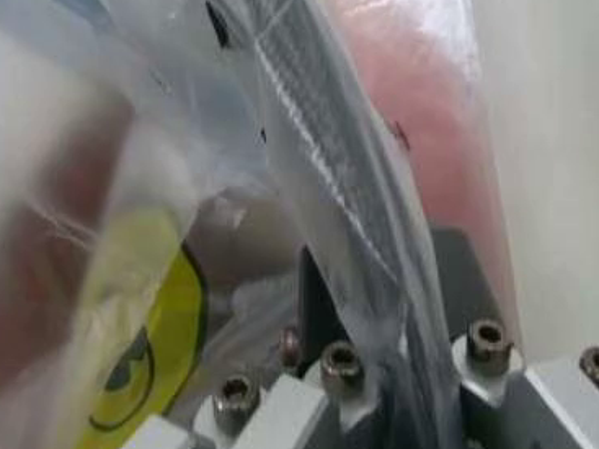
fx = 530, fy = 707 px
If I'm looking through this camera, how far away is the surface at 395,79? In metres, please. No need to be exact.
0.29 metres
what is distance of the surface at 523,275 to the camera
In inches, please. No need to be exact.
17 inches
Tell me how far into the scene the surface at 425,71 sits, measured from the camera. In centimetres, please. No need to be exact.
27 centimetres
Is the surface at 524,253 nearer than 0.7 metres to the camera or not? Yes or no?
Yes
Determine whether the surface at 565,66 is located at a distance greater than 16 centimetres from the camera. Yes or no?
Yes
